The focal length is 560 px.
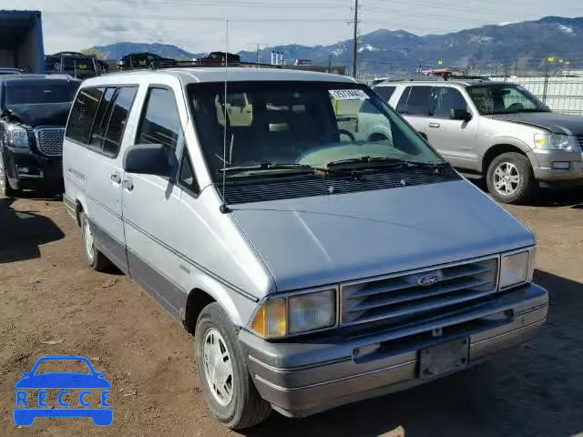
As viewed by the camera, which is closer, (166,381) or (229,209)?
(229,209)

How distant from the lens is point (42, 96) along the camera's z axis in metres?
10.4

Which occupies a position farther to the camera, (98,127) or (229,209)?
(98,127)

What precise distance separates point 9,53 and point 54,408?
38382mm

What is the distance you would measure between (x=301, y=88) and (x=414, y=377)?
7.47 feet

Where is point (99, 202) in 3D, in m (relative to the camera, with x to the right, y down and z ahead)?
(-1.70, -0.14, 5.00)

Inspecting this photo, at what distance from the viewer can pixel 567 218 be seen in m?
7.82

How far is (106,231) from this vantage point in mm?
4953

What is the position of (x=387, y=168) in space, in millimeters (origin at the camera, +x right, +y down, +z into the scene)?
(639, -330, 3756)

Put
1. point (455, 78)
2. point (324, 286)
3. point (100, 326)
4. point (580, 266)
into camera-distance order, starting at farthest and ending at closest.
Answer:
point (455, 78)
point (580, 266)
point (100, 326)
point (324, 286)

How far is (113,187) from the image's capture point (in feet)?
15.0

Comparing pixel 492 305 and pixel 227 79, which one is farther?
pixel 227 79

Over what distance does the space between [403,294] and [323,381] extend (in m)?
0.63

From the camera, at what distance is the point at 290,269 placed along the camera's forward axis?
269cm

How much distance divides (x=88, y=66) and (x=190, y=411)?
91.7 ft

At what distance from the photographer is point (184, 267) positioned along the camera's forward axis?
3.41 m

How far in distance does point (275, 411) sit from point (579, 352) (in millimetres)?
2332

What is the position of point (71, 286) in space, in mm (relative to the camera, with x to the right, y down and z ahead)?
(-2163, 667, 5555)

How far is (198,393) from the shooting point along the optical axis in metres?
3.60

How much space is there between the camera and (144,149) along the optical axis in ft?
11.5

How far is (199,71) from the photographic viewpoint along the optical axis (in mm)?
4074

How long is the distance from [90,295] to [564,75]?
17.8 m

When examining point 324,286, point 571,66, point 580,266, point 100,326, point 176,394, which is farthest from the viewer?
point 571,66
